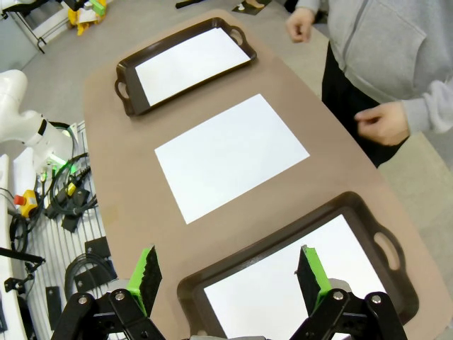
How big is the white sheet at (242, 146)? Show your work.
Physical size ≈ 26.0 cm
Opposite edges: (170, 187), (284, 124)
Size in pixels = sqrt((284 - 170)^2 + (187 - 124)^2) = 130 px
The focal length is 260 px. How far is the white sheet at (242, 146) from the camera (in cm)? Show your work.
Depth = focal length * physical size / size in pixels = 260 * 26.0 / 130 = 52.0 cm
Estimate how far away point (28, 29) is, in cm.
237.8
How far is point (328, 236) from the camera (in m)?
0.397
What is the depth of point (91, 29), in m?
2.494
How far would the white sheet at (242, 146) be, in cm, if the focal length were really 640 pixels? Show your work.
Depth = focal length * physical size / size in pixels = 640 * 26.0 / 130 = 128.0 cm
